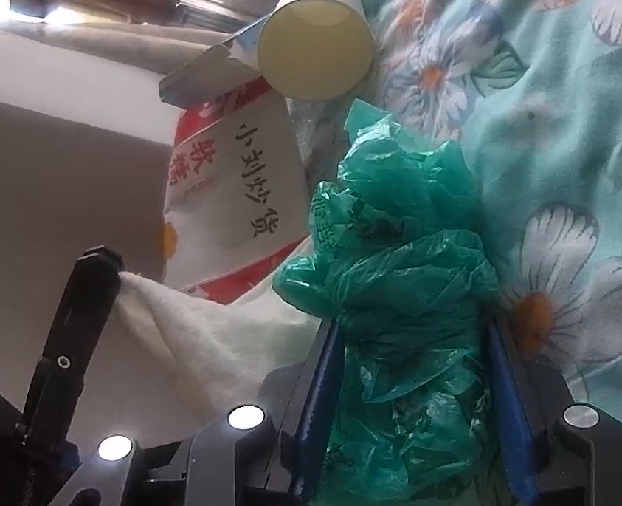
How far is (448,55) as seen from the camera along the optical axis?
0.565 ft

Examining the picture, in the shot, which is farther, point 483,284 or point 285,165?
point 285,165

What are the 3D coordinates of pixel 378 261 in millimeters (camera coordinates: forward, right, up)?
(118, 18, -2)

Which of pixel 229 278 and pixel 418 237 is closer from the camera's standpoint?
pixel 418 237

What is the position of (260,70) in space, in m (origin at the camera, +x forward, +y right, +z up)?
(0.273, -0.036, 0.114)

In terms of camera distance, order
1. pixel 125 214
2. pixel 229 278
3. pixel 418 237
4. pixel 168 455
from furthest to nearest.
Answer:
1. pixel 125 214
2. pixel 229 278
3. pixel 418 237
4. pixel 168 455

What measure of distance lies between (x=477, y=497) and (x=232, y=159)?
0.264 meters

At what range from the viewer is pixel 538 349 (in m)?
0.112

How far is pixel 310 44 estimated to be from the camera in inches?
10.09

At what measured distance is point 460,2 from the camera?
0.169m

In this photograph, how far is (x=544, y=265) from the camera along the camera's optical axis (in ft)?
0.375

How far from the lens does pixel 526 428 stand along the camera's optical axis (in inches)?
2.98

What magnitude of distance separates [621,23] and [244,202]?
25.2cm

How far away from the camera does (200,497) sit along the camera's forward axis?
2.68 inches

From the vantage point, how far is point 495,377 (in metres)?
0.100

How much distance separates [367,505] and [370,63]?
243mm

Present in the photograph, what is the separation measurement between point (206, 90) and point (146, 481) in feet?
0.874

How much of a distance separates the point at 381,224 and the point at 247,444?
0.069 meters

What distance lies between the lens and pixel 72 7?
1561 millimetres

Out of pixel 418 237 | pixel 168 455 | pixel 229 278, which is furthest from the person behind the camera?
pixel 229 278

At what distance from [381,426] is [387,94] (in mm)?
167

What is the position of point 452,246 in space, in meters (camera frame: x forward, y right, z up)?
(0.117, 0.037, 0.002)

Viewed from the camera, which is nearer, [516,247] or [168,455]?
[168,455]
